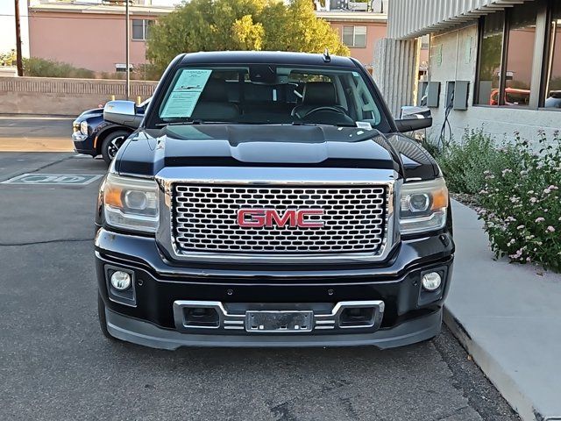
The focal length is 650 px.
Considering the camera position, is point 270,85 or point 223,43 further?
point 223,43

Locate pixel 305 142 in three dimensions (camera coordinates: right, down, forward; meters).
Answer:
(0.14, -0.39, 3.75)

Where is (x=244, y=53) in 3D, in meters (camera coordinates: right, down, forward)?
(-0.28, -1.25, 5.21)

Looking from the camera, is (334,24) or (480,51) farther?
(334,24)

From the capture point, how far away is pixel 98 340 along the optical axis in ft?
13.9

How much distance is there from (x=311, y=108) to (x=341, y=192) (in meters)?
1.68

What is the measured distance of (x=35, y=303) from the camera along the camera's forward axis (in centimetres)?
496

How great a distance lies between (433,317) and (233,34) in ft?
111

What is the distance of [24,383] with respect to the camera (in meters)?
3.61

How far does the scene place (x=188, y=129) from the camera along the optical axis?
4164mm

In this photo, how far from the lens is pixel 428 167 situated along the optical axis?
3.65 metres

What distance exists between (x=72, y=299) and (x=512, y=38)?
25.7 ft

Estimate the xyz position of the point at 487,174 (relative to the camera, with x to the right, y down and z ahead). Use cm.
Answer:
(190, -33, 597)

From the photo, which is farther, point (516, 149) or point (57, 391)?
point (516, 149)

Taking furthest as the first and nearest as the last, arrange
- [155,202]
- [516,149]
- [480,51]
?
[480,51] > [516,149] > [155,202]

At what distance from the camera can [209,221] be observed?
333 centimetres

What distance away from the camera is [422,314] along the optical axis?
358 cm

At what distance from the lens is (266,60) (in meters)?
5.14

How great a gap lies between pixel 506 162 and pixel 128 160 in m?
5.21

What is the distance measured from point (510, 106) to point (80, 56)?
137ft

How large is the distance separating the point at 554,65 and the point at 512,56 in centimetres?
141

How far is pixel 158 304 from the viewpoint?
11.0ft

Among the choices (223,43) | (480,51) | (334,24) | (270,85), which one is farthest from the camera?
(334,24)
